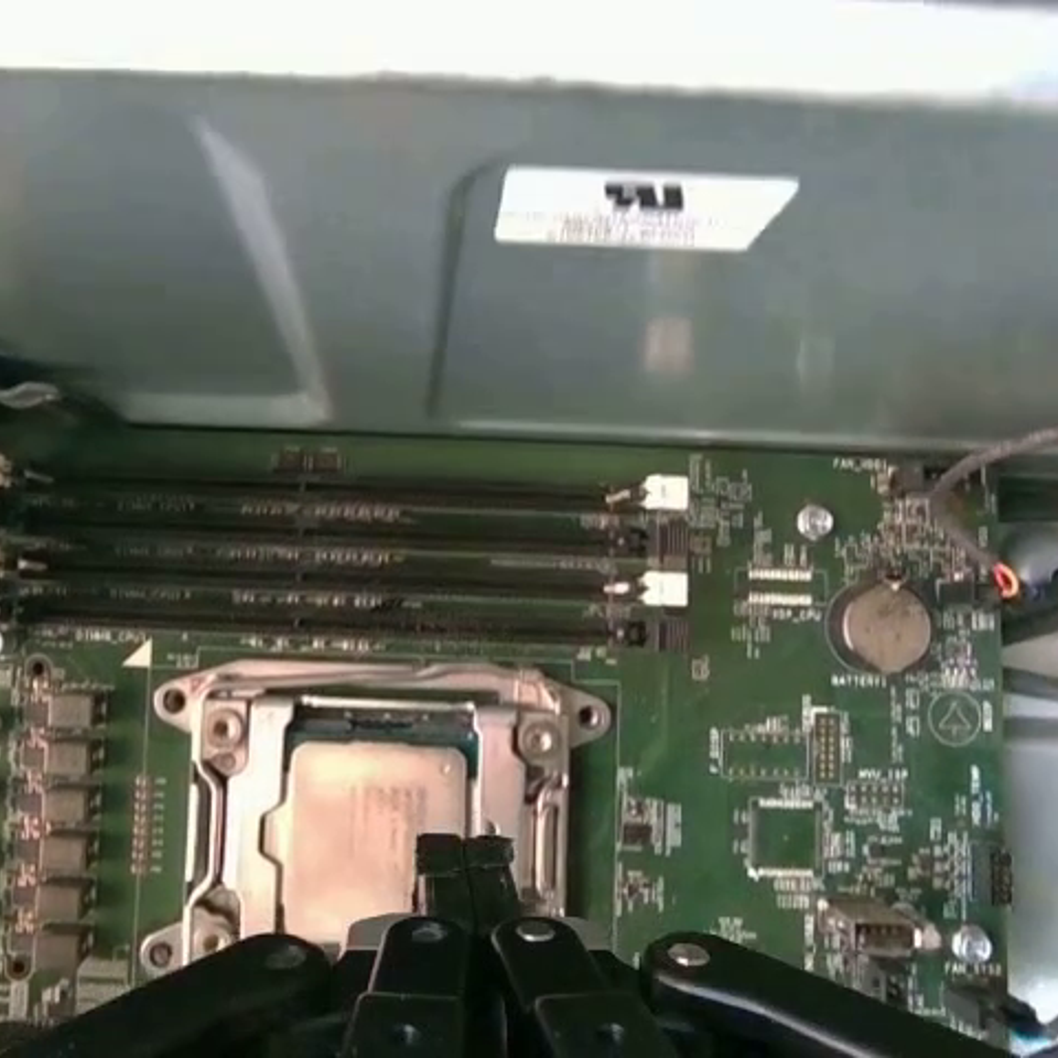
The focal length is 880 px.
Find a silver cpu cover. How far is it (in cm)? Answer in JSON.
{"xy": [327, 761], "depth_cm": 19.0}
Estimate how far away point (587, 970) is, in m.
0.104
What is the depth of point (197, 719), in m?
0.194
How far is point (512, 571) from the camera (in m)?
0.200
